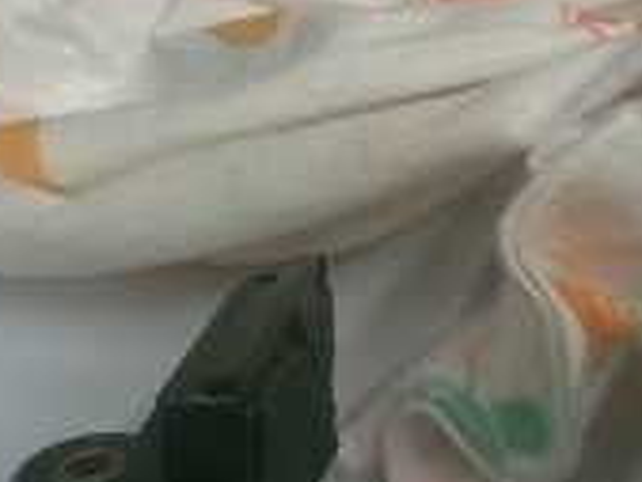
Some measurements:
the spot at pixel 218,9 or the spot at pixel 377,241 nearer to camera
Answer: The spot at pixel 377,241.
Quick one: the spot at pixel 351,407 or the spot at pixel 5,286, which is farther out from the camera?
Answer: The spot at pixel 5,286.
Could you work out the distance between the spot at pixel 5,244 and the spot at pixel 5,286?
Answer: Approx. 0.020 meters.
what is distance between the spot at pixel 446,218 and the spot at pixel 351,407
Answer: Approx. 0.043 meters.
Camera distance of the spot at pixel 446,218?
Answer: Approx. 0.150 meters.
